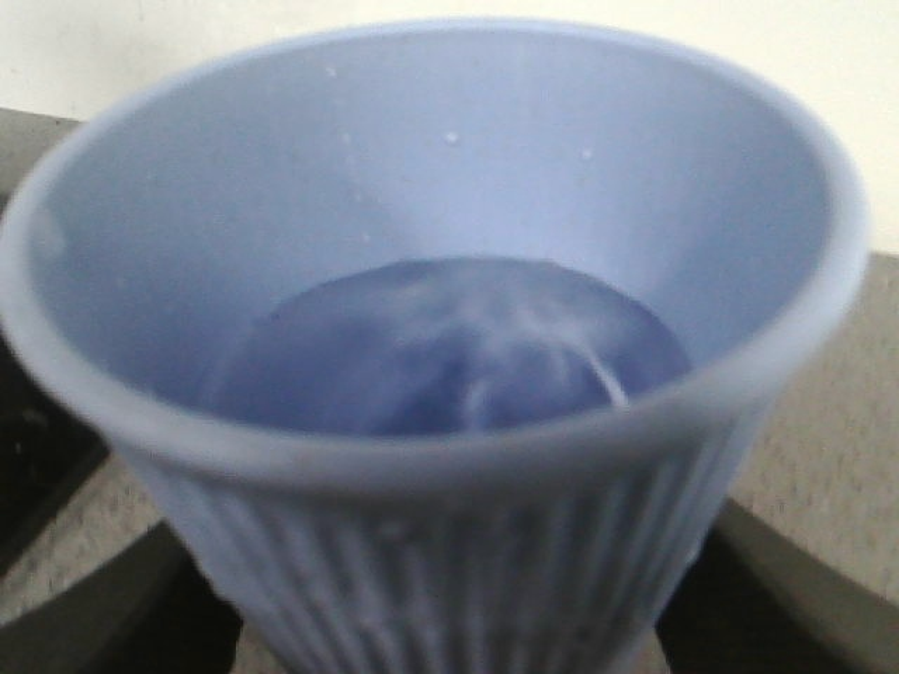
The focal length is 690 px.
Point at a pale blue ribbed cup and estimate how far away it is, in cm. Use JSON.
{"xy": [291, 164], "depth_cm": 10.3}
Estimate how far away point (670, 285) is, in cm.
9.6
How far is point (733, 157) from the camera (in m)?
0.081
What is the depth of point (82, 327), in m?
0.071
